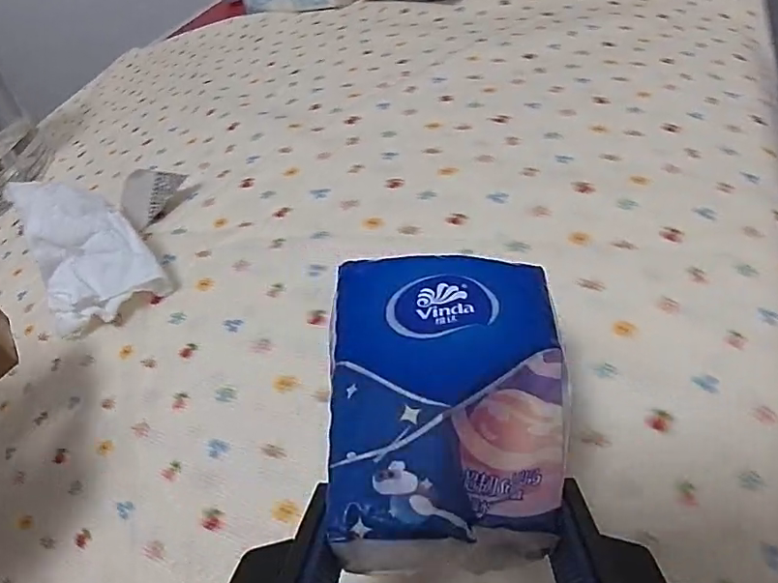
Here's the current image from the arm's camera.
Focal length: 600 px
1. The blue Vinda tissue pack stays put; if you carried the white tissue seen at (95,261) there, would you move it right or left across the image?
right
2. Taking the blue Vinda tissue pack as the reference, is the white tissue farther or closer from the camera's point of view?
farther
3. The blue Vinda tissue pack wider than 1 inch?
yep
